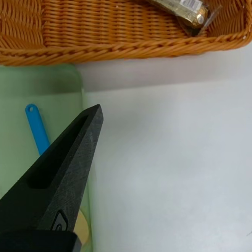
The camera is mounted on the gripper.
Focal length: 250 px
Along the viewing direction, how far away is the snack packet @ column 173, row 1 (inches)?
About 11.9 inches.
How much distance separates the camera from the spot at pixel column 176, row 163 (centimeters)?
About 32.1 centimeters.
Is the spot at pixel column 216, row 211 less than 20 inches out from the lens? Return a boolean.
True
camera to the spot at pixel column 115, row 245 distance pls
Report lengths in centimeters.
Roughly 31.2 centimeters from the viewpoint.
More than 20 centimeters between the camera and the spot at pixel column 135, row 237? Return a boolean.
True
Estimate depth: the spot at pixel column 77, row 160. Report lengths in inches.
3.7 inches or so.
